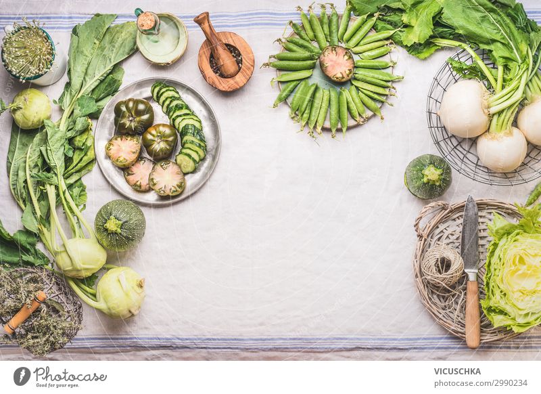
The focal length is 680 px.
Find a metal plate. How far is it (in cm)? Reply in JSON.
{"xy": [159, 118], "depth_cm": 117.9}
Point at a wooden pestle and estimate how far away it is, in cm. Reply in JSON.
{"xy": [218, 47], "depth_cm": 113.7}
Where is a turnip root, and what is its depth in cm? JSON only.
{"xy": [465, 109], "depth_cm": 109.8}
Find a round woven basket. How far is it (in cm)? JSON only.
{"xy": [450, 233], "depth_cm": 113.9}
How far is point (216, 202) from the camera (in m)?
1.179
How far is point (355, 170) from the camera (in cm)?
117.5
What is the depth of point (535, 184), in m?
1.159
